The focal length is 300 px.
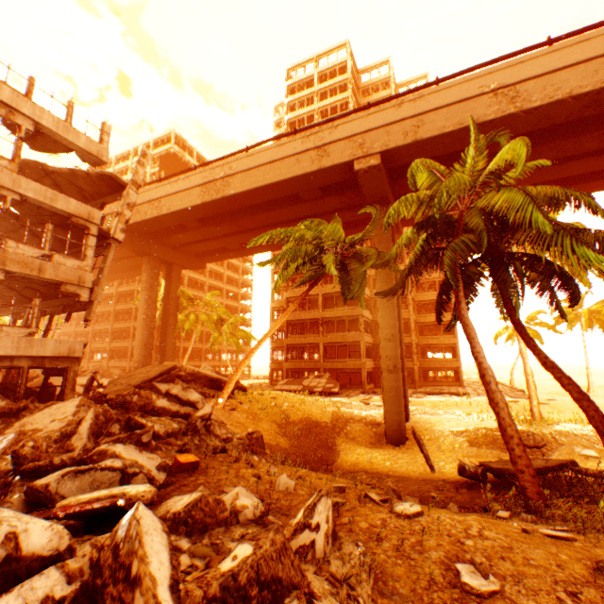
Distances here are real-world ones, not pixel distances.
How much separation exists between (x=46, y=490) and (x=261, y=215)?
2390 centimetres

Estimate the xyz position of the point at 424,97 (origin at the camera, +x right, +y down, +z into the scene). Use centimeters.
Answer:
(713, -1191, 1761)

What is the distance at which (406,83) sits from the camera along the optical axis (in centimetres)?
4891

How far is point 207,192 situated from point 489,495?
24669 mm

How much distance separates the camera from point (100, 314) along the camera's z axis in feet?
168

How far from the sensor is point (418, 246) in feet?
42.0

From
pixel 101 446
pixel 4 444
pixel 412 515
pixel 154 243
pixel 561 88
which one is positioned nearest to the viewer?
pixel 412 515

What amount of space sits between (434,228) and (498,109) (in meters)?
9.42

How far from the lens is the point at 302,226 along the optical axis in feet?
37.8

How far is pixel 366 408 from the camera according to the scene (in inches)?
973

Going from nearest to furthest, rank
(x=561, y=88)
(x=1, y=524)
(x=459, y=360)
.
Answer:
(x=1, y=524), (x=561, y=88), (x=459, y=360)

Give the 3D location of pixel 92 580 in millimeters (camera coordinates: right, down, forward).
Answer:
(-1580, 2108, 2283)

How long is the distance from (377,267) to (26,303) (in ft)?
60.5

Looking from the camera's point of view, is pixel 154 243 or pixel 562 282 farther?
pixel 154 243

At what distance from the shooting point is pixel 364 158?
19.1m

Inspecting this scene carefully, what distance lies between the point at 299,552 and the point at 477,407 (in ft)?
82.3

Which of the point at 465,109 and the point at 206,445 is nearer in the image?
the point at 206,445

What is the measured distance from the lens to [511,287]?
32.6 feet

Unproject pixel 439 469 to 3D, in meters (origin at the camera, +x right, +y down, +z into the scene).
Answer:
(6.66, 8.12, 14.64)

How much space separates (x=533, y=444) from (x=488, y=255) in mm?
11269

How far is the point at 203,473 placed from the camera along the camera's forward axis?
6574 mm

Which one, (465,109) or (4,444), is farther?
(465,109)

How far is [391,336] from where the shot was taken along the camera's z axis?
1983 centimetres
